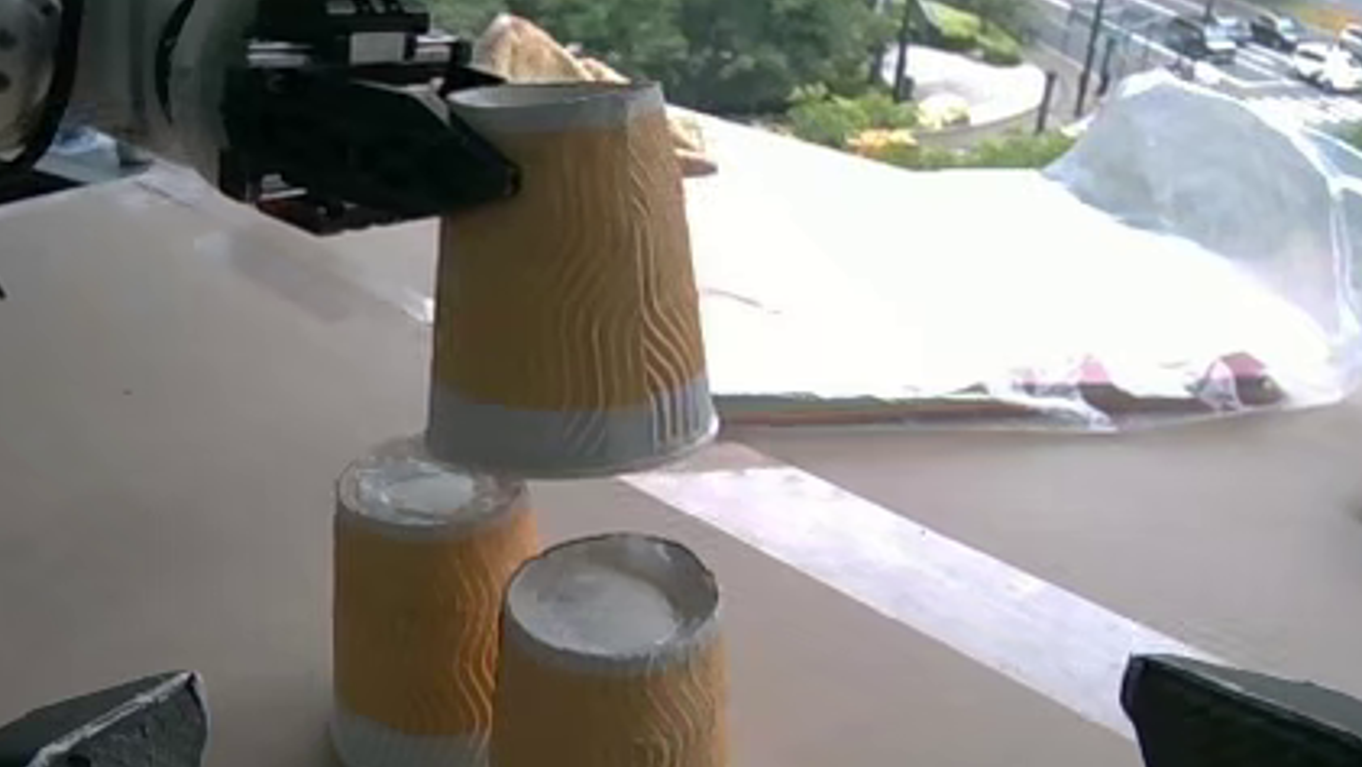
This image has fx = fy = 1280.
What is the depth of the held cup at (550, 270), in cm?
31.1
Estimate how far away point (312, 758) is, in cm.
38.0
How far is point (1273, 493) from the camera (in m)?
0.494
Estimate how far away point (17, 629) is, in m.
0.432
